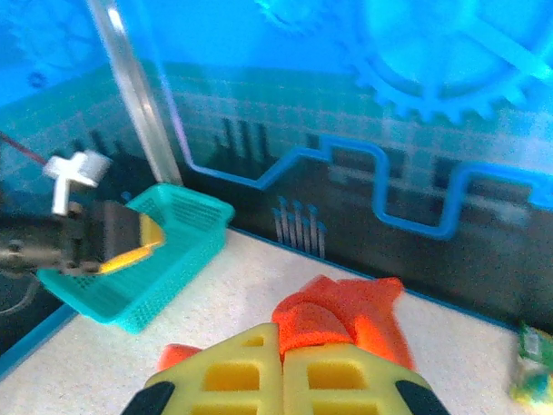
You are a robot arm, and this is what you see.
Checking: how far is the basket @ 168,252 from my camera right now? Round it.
roughly 86 cm
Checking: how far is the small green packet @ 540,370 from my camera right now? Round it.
roughly 52 cm
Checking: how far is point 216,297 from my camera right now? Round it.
roughly 73 cm
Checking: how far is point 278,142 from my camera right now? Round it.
roughly 67 cm
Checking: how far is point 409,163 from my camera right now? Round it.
roughly 55 cm
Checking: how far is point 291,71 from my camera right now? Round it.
roughly 57 cm
